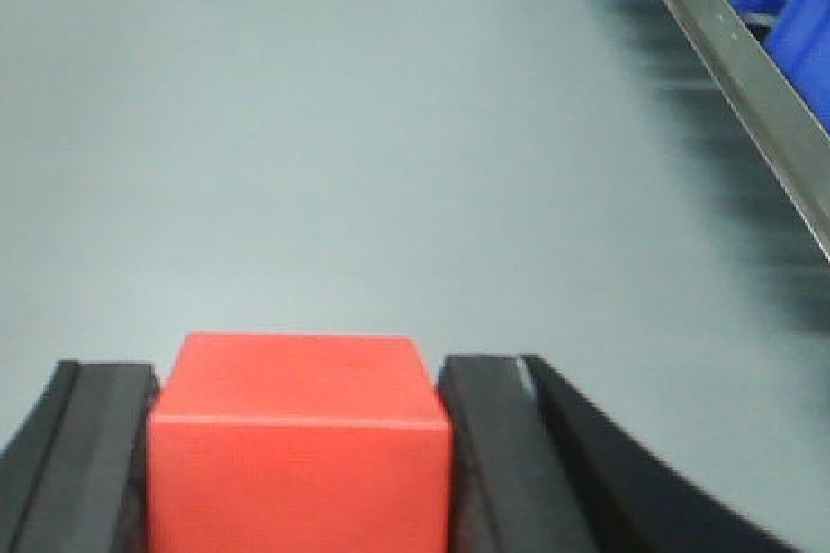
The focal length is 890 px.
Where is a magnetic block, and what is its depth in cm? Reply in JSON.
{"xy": [297, 485], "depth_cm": 10.2}
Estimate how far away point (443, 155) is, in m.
1.734
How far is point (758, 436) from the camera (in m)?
1.225
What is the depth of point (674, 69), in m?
1.990
